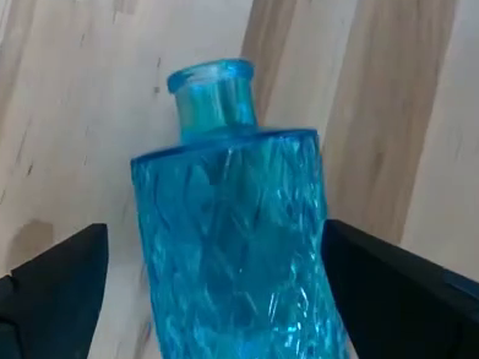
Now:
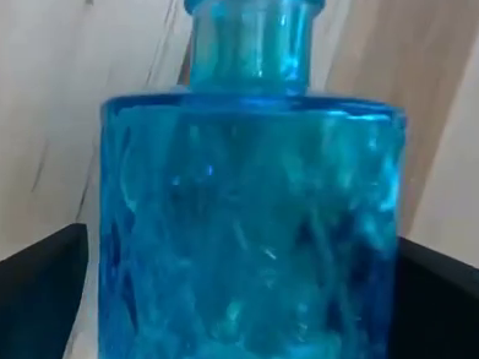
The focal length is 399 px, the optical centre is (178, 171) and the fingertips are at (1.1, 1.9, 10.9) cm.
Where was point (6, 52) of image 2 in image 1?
[102, 127]
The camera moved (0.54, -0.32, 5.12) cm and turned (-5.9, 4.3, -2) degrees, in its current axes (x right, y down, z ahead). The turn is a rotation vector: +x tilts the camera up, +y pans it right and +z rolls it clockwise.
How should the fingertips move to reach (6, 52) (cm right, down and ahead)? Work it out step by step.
In image 1: (102, 127)
Lens distortion: small
With the camera's turn undone = (102, 127) rotated by (5.9, -4.3, 2) degrees = (71, 80)
Disparity in x = 71 - 6 = 65 px
Pixels from centre = 71 - 178 = -107 px
Depth = (focal length * move right - pixels from centre * move ahead) / disparity = (399 * 0.54 - (-107) * 5.12) / 65 = (215.46 - (-547.84)) / 65 = 763.3 / 65 = 11.7 cm
Right of the camera = (x - centre x) * depth / focal length = (6 - 178) * 11.7 / 399 = -5.0 cm
Down from the camera = (y - centre y) * depth / focal length = (52 - 171) * 11.7 / 399 = -3.5 cm
Offset = (right, down, depth) - fingertips = (-5.0, -3.5, 11.7) - (1.1, 1.9, 10.9) = (-6.1, -5.4, 0.8) cm
Is that point where the fingertips would close? no
